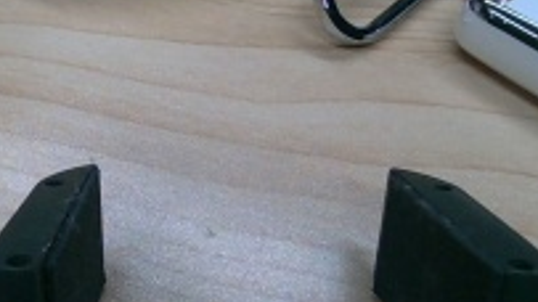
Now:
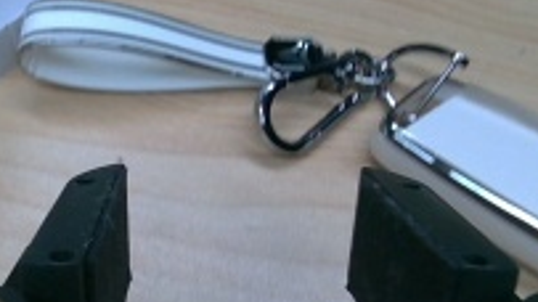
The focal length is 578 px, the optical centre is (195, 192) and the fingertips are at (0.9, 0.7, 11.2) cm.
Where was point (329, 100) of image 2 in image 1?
out of view
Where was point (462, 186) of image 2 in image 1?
out of view
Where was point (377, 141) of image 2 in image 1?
[463, 24]
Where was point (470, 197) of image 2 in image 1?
out of view
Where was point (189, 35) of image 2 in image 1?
out of view
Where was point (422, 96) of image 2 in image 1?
out of view
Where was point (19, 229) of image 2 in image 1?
[31, 130]
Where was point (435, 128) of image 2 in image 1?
[537, 7]
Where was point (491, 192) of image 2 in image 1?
out of view
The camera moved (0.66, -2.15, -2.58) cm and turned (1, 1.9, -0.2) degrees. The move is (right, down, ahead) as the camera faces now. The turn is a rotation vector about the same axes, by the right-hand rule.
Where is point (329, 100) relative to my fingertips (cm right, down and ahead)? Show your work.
In image 1: out of view, so can't triangulate
Estimated depth ≈ 17.5 cm
Right of the camera = (x - centre x) · depth / focal length = (329 - 195) · 17.5 / 578 = 4.1 cm
Down from the camera = (y - centre y) · depth / focal length = (100 - 192) · 17.5 / 578 = -2.8 cm
From the fingertips = (right, down, depth) - fingertips = (4.1, -2.8, 17.5) - (0.9, 0.7, 11.2) = (3.2, -3.5, 6.3) cm
Is that point where the fingertips would close? no
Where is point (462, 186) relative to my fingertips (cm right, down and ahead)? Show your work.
In image 1: out of view, so can't triangulate
Estimated depth ≈ 14.3 cm
Right of the camera = (x - centre x) · depth / focal length = (462 - 195) · 14.3 / 578 = 6.6 cm
Down from the camera = (y - centre y) · depth / focal length = (186 - 192) · 14.3 / 578 = -0.1 cm
From the fingertips = (right, down, depth) - fingertips = (6.6, -0.1, 14.3) - (0.9, 0.7, 11.2) = (5.7, -0.8, 3.1) cm
Is that point where the fingertips would close? no
